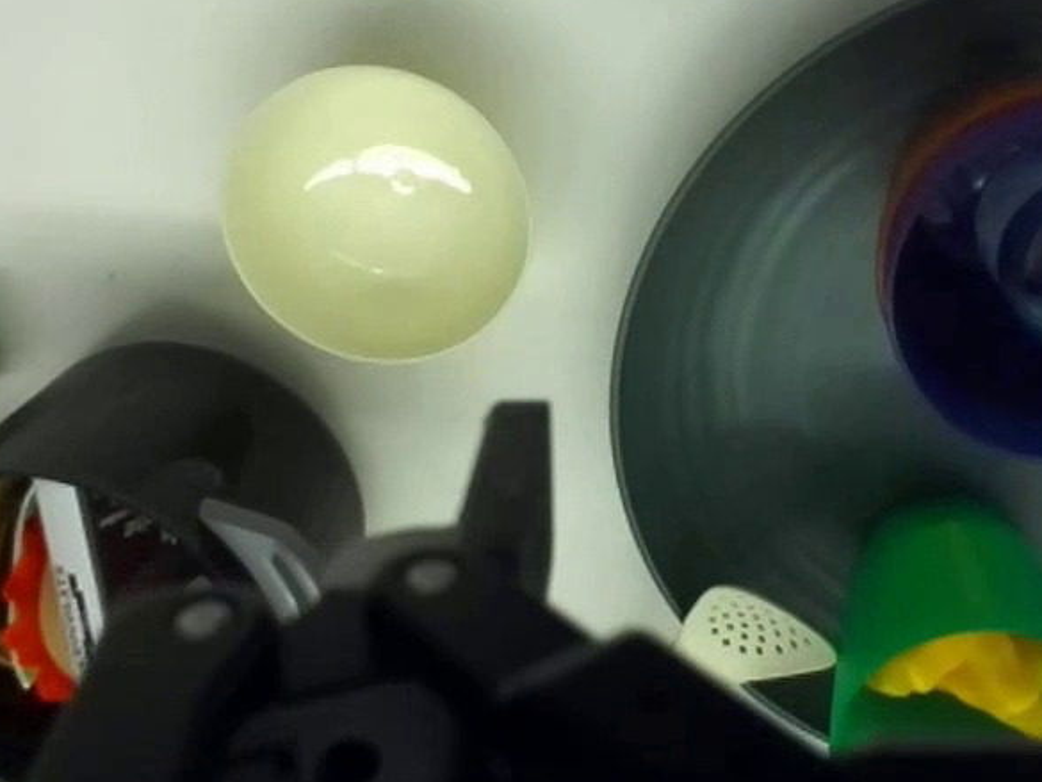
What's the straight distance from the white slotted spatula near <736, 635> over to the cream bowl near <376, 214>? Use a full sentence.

As the crow flies, the white slotted spatula near <736, 635> to the cream bowl near <376, 214> is 15.5 centimeters.

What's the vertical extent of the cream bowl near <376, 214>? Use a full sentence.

In this pose, the height of the cream bowl near <376, 214> is 3.6 centimeters.

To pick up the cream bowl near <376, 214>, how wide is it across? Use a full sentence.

The span of the cream bowl near <376, 214> from edge to edge is 8.1 centimeters.

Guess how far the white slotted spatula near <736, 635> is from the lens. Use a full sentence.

Measured from the camera, the white slotted spatula near <736, 635> is 36.7 centimeters away.

